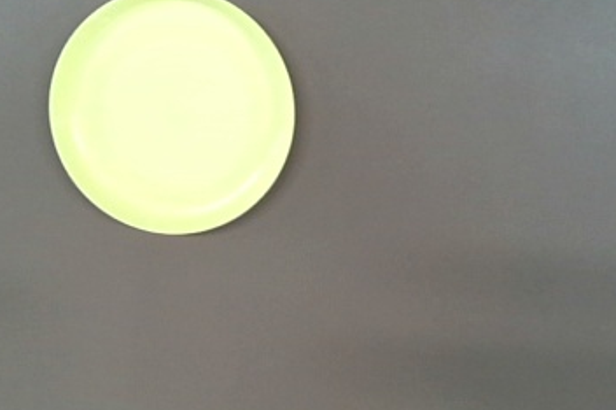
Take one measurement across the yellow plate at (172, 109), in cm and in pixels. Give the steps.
Real size ≈ 18.8 cm
Edge pixels: (49, 110), (296, 110)
Size in pixels = 296 − 49 = 247 px
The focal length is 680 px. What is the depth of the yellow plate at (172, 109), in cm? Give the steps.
Depth = focal length × real size ÷ size in pixels = 680 × 18.8 ÷ 247 = 51.8 cm
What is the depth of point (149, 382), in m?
0.574
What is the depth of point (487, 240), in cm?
54.1
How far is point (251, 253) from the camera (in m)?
0.549
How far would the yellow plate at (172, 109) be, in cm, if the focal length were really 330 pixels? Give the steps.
Depth = focal length × real size ÷ size in pixels = 330 × 18.8 ÷ 247 = 25.1 cm
